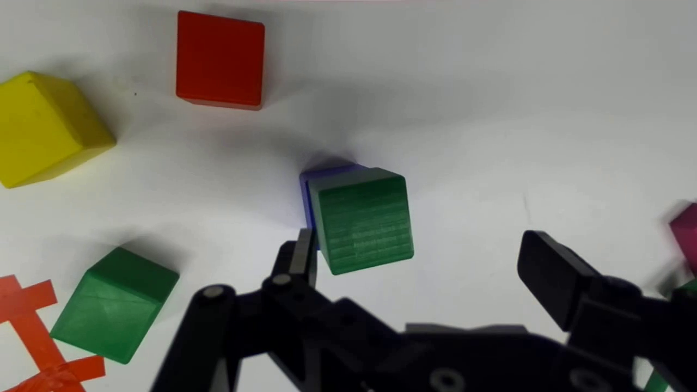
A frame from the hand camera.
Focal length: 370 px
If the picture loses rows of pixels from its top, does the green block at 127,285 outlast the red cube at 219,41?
yes
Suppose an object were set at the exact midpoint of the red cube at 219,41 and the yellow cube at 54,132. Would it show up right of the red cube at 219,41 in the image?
no
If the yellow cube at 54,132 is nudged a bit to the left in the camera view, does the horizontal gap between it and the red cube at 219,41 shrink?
no
